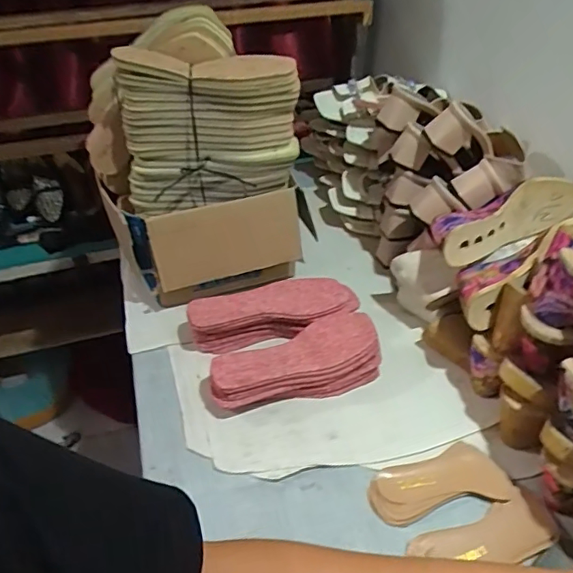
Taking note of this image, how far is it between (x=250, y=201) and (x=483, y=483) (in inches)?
19.51

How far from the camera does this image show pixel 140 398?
0.722m

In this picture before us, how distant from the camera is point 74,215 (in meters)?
1.219

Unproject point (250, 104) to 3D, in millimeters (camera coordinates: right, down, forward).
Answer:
(-48, -242, 694)

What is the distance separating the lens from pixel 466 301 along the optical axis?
67.8 cm

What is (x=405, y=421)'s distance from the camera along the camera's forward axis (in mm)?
704

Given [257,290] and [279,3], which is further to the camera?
[279,3]

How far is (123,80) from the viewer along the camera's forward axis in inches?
26.89

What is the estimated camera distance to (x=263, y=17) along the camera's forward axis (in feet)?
3.549

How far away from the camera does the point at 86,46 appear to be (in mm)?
1031

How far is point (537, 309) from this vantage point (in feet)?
1.927

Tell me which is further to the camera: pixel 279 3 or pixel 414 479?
pixel 279 3

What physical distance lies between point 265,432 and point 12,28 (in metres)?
0.731

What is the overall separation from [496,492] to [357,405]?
20.0cm

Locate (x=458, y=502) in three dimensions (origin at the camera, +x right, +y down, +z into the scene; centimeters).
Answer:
(20.5, 25.7, 62.1)

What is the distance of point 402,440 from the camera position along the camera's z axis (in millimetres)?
681

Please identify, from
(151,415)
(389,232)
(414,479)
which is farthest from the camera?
(389,232)

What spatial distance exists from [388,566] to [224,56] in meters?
0.640

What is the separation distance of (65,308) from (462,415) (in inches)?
49.20

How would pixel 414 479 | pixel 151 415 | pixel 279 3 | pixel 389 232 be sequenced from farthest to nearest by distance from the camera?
pixel 279 3, pixel 389 232, pixel 151 415, pixel 414 479

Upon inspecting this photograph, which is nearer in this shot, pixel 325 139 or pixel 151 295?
pixel 151 295

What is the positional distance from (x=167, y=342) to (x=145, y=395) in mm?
97

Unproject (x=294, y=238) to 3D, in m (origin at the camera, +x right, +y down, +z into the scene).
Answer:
(0.013, -0.082, 0.892)
